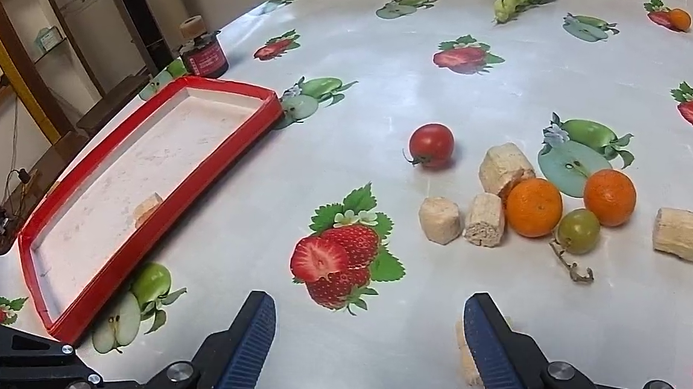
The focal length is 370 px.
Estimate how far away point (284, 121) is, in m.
0.35
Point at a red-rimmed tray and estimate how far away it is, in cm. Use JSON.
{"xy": [84, 240], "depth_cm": 29.4}
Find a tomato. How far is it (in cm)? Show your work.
Pixel: (433, 143)
Edges: (409, 145), (453, 145)
Size in the image = 453 - 409 = 44 px
True size ≈ 3.1 cm
Depth = focal length * true size / size in the image = 370 * 3.1 / 44 = 26.1 cm
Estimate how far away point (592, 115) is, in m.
0.27
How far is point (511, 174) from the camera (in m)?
0.21
